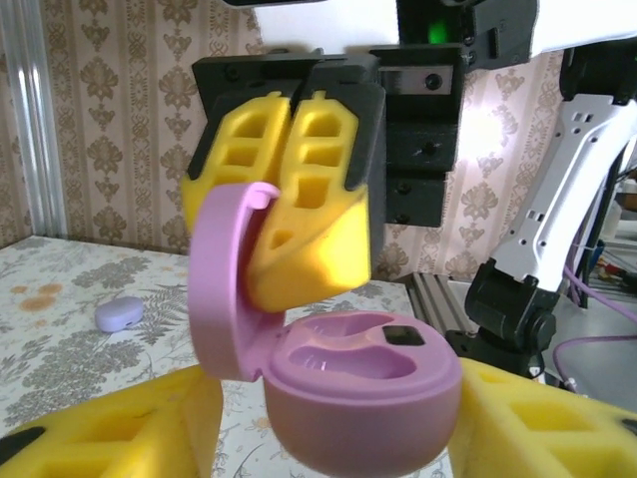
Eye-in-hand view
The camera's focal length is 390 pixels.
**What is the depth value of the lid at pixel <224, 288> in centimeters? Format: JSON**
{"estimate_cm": 7.8}

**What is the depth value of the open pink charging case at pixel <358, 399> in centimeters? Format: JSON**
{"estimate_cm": 6.1}

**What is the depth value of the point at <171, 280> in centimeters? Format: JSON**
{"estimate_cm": 63.1}

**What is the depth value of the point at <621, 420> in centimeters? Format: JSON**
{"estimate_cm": 6.1}

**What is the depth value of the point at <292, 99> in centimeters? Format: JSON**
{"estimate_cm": 12.4}

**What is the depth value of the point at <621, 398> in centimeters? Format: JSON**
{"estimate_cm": 47.6}

